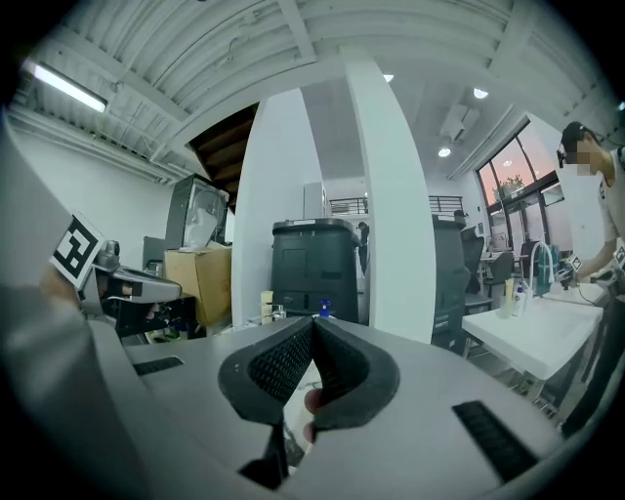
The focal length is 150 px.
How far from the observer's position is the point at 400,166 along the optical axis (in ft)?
1.562

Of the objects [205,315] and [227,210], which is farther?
[227,210]

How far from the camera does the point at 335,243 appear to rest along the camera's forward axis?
0.851m

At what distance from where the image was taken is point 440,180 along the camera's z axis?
15.140ft

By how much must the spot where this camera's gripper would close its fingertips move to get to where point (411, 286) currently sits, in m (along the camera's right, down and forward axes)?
(0.330, 0.091, 0.321)

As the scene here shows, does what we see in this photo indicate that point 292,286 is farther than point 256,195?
No

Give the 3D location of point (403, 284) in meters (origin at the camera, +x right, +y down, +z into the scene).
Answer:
(0.296, 0.137, 0.435)

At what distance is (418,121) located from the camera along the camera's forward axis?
10.460 feet

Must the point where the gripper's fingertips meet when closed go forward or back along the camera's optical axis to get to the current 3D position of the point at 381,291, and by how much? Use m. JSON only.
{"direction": "forward", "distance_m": 0.346}

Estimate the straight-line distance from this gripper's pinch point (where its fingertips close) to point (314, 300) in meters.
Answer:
0.765

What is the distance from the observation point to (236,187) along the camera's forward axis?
217.9 centimetres

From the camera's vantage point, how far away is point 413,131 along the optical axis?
355.2 centimetres

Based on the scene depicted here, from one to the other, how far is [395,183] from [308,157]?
2333mm

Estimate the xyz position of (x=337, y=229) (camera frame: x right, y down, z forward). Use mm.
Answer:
(138, -83, 859)

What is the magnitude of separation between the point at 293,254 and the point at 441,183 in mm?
6918

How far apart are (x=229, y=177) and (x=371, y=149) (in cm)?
231.5

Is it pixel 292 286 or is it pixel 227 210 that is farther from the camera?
pixel 227 210

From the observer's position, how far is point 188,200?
1.268 metres

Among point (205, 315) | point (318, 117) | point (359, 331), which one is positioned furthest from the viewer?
point (318, 117)

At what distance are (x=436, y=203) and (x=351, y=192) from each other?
11.129 feet

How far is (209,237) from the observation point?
148.7 centimetres

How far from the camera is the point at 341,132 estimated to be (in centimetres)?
394.4

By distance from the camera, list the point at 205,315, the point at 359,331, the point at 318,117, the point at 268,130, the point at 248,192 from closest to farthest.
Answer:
the point at 359,331 → the point at 205,315 → the point at 248,192 → the point at 268,130 → the point at 318,117

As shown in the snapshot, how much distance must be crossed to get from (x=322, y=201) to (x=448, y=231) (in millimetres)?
1609

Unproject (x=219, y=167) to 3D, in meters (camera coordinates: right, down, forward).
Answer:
(-1.557, -1.243, 2.030)

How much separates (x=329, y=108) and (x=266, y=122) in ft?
11.104

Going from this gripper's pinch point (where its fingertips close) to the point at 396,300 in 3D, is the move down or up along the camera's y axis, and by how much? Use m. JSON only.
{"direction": "down", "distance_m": 0.137}
